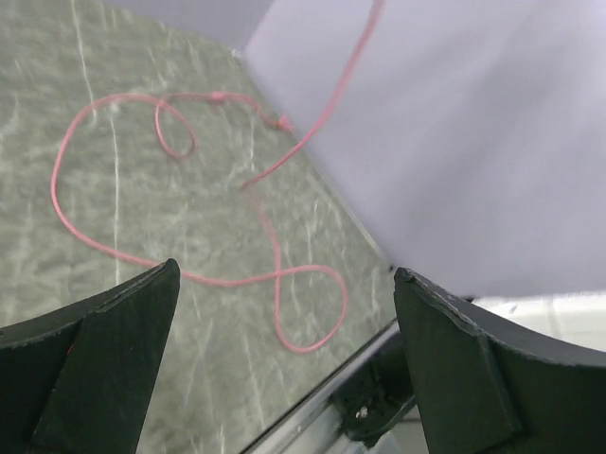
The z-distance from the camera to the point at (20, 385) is 6.5 cm.
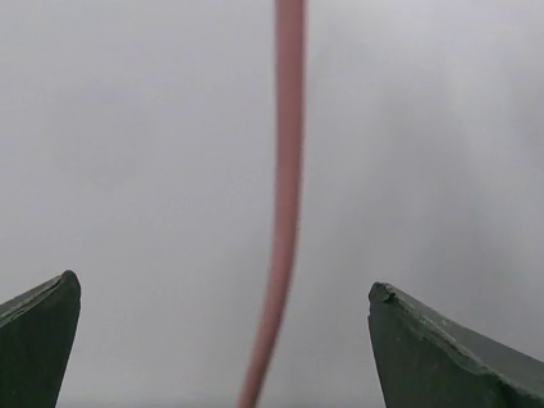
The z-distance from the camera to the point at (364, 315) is 59.7 cm.
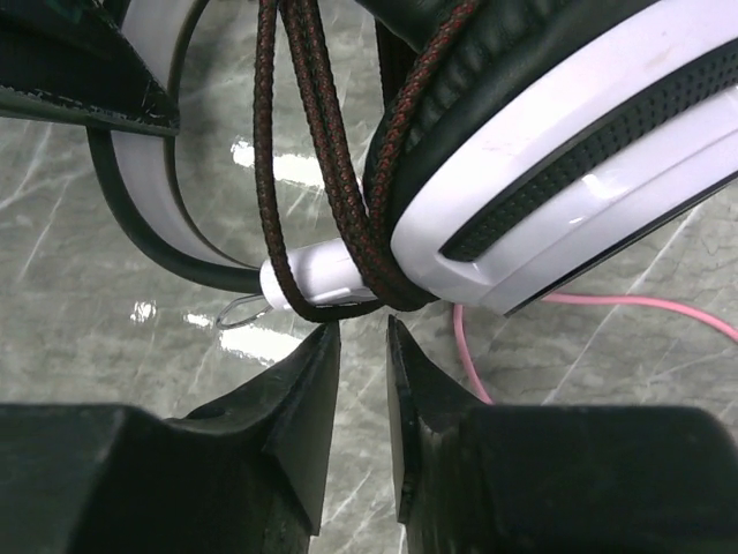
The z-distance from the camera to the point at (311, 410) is 10.2 cm.
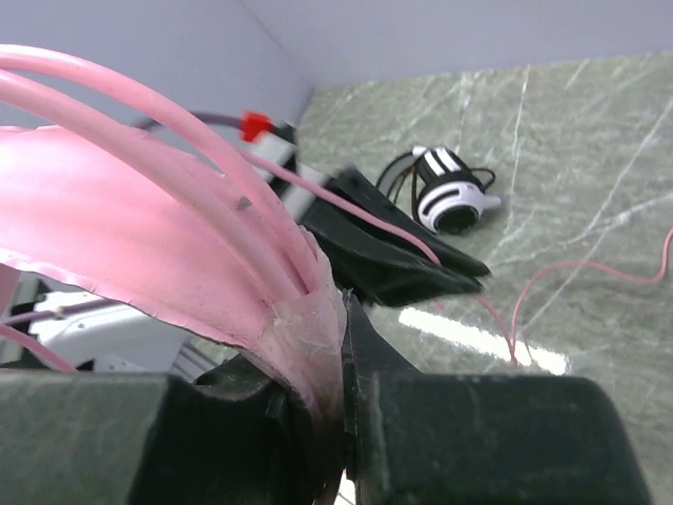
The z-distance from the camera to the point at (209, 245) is 8.0 cm.
